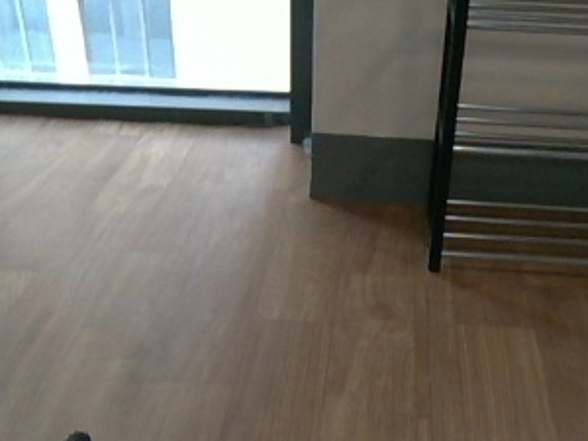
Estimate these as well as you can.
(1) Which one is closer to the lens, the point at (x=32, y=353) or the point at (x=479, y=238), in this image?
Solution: That would be the point at (x=32, y=353).
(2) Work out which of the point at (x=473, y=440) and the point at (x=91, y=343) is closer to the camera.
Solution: The point at (x=473, y=440), by the look of it.
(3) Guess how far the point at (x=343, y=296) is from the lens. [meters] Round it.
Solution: The camera is 1.06 m from the point at (x=343, y=296).
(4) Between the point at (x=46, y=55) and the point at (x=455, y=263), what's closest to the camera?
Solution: The point at (x=455, y=263).
